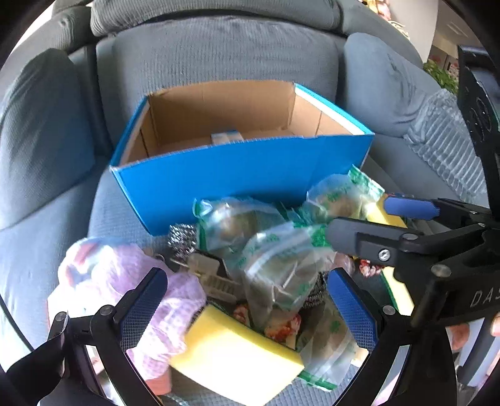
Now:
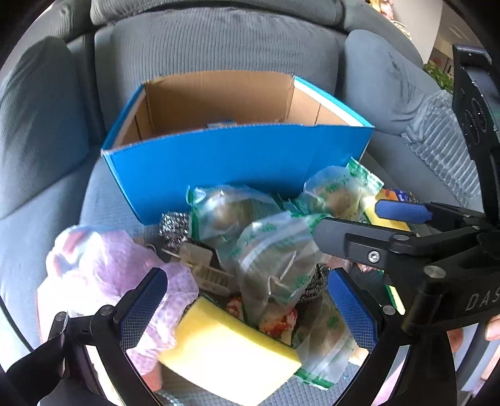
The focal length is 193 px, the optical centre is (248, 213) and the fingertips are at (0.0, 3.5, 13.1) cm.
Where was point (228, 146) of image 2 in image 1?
[232, 161]
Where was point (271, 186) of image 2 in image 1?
[275, 196]
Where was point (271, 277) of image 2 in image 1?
[275, 285]
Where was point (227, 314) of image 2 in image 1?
[233, 320]
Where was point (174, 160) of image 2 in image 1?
[180, 175]
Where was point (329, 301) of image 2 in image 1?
[332, 305]
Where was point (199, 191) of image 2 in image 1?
[205, 204]
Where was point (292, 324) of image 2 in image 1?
[296, 329]
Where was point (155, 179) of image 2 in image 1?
[162, 193]
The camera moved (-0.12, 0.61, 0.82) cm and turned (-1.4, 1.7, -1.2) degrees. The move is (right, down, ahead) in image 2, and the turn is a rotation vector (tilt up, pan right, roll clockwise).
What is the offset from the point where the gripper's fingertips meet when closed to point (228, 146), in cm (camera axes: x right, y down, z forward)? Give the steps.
Same point in image 1: (232, 161)
Lens distortion: small
Without the rotation = (232, 161) rotated by (1.4, -1.7, 1.2) degrees = (227, 155)
Disparity in y = 155 - 146 = 9 px, too small to triangulate
Depth: about 16.3 cm
Right of the camera: about -1.7 cm
Down from the camera: about -5.9 cm
From the fingertips = (right, down, depth) - fingertips = (-1.7, -5.9, 16.3) - (0.0, 3.5, 13.1) = (-1.7, -9.4, 3.2) cm
Would the fingertips close on that exact spot? no
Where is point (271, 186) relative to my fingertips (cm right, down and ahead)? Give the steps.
Same point in image 1: (275, 196)
Lens distortion: small
Without the rotation = (275, 196) rotated by (1.4, -1.7, 1.2) degrees = (270, 192)
Disparity in y = 192 - 186 = 6 px, too small to triangulate
Depth: about 22.9 cm
Right of the camera = (x - centre x) * depth / focal length = (271 - 248) * 22.9 / 193 = 2.7 cm
Down from the camera = (y - centre y) * depth / focal length = (186 - 213) * 22.9 / 193 = -3.2 cm
From the fingertips = (right, down, depth) - fingertips = (2.7, -3.2, 22.9) - (0.0, 3.5, 13.1) = (2.7, -6.7, 9.8) cm
Would the fingertips close on that exact spot? no
